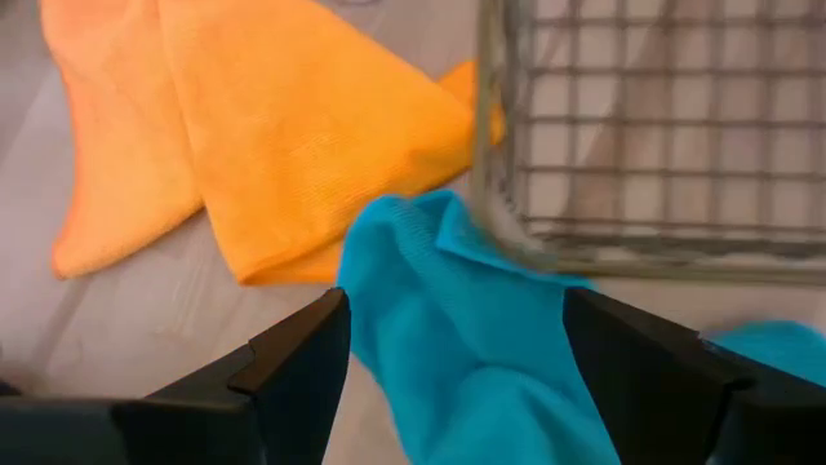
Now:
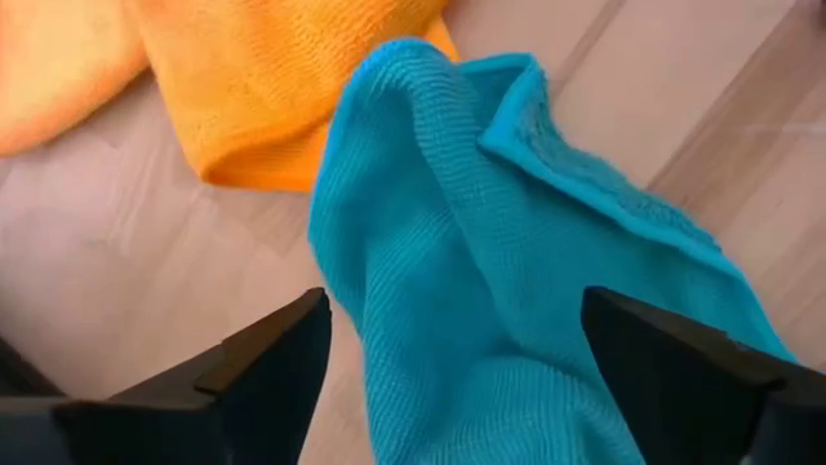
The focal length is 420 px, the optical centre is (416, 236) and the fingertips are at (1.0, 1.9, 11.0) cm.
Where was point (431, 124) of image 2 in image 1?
[407, 241]
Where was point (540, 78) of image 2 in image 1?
[461, 202]
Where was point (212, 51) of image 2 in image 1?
[249, 203]
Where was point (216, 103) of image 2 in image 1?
[251, 233]
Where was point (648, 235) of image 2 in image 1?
[544, 279]
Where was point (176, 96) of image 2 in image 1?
[221, 226]
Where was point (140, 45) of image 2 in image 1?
[200, 192]
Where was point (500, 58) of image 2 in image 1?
[435, 193]
